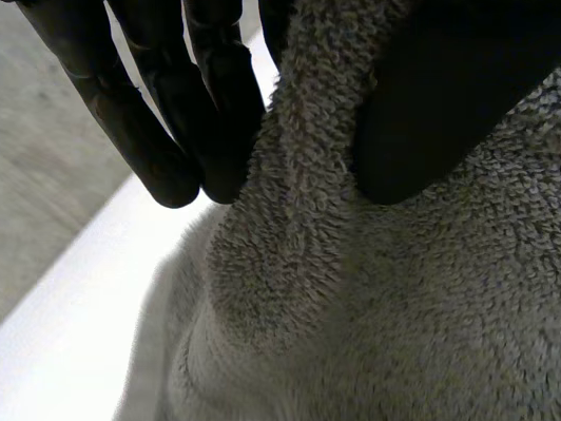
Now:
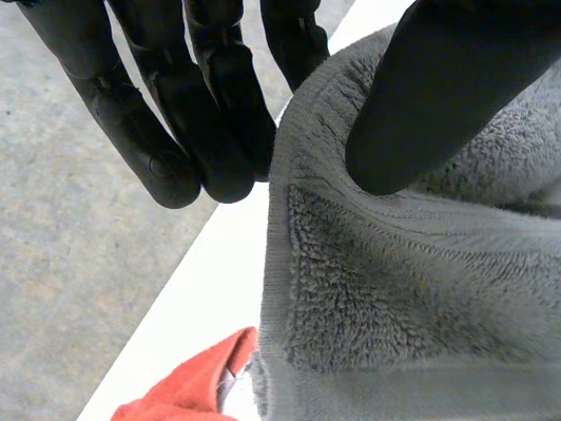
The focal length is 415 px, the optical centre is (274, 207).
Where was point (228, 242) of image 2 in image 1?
[39, 325]
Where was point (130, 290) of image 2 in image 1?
out of view
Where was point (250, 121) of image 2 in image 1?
moved
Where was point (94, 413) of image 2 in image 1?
out of view
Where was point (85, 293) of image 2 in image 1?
out of view
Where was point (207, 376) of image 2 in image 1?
out of view
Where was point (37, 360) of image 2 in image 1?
out of view
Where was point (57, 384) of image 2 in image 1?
out of view
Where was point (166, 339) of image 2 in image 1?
out of view
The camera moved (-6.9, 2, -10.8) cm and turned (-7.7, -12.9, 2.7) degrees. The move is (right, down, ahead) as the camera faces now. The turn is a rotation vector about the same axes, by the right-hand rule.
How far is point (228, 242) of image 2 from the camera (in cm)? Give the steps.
Same point in image 1: (39, 325)
Lens distortion: small
With the camera's turn undone = (39, 325) rotated by (7.7, 12.9, -2.7) degrees = (158, 266)
Disparity in x = 158 - 228 = -70 px
Pixels from centre = 158 - 274 = -116 px
Depth = (focal length * move right - pixels from centre * move ahead) / disparity = (415 * (-6.9) - (-116) * (-10.8)) / (-70) = (-2863.5 - 1252.8) / (-70) = -4116.3 / (-70) = 58.8 cm
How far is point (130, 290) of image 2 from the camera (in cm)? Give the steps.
Same point in image 1: out of view, so can't triangulate
Depth ≈ 63.5 cm
